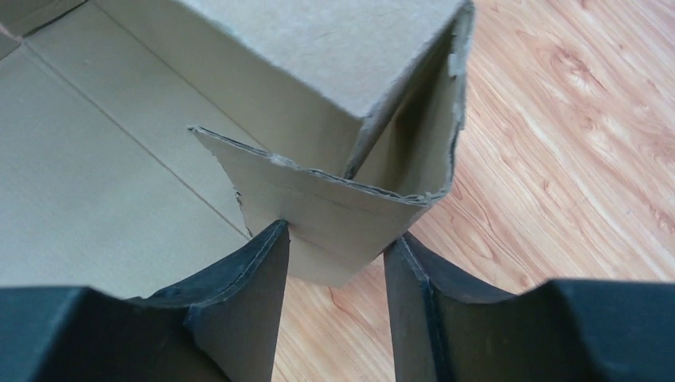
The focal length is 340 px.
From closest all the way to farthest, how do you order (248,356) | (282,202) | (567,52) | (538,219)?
1. (248,356)
2. (282,202)
3. (538,219)
4. (567,52)

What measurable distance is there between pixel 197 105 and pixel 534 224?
287 mm

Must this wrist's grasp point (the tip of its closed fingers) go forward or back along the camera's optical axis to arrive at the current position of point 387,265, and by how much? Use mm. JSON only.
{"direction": "back", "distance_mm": 23}

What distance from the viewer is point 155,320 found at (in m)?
0.046

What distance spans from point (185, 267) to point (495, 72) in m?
0.302

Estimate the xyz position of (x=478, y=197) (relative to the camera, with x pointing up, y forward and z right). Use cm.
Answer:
(-0.7, 27.7, 11.8)

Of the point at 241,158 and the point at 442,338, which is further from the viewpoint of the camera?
the point at 241,158

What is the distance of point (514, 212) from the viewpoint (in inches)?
10.93

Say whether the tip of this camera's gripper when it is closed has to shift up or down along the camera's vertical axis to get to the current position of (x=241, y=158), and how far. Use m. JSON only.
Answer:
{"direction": "up", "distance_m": 0.027}

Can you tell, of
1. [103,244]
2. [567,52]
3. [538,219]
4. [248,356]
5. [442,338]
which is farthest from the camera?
[567,52]

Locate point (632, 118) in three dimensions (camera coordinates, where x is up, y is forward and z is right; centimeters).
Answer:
(6.4, 31.0, 27.4)

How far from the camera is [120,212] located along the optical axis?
0.242 meters

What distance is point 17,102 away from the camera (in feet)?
0.816

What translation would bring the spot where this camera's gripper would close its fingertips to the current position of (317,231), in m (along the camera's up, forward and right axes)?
(0.002, -0.019, 0.000)

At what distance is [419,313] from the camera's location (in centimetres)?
7.7

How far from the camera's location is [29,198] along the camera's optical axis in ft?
0.776

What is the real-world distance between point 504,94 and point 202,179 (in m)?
0.263

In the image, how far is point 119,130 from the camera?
0.254m

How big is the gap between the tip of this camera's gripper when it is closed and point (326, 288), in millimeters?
113

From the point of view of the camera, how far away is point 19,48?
257 millimetres

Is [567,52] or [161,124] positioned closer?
[161,124]

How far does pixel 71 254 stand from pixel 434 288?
258mm

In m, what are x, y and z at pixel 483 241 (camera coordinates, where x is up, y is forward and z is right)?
(-0.042, 0.270, 0.119)

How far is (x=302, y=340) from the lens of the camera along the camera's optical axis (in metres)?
0.239

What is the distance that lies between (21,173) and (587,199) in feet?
1.444

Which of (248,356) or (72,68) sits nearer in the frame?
(248,356)

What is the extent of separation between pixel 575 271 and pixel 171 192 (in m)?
0.322
